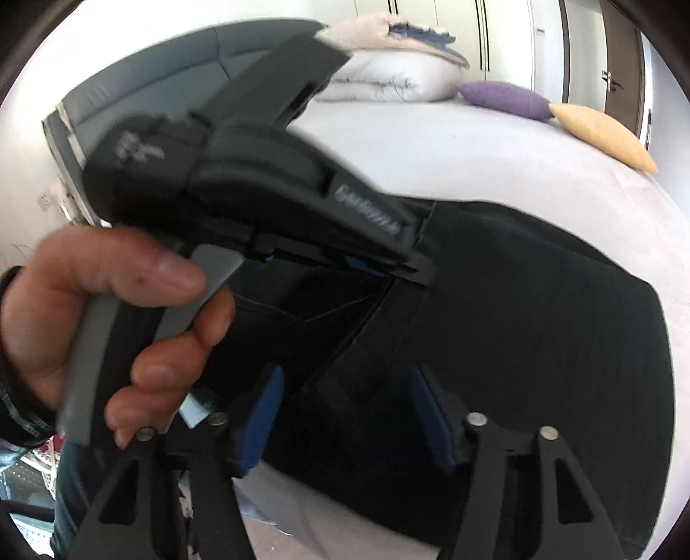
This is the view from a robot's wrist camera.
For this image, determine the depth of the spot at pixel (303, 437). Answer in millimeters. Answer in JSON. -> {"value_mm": 149}
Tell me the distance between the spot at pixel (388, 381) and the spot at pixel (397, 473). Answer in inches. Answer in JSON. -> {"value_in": 2.2}
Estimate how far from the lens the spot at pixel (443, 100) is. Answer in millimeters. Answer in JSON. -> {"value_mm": 718}
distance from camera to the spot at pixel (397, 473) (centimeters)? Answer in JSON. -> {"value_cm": 12.4}
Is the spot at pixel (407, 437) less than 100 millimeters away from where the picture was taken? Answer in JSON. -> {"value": false}
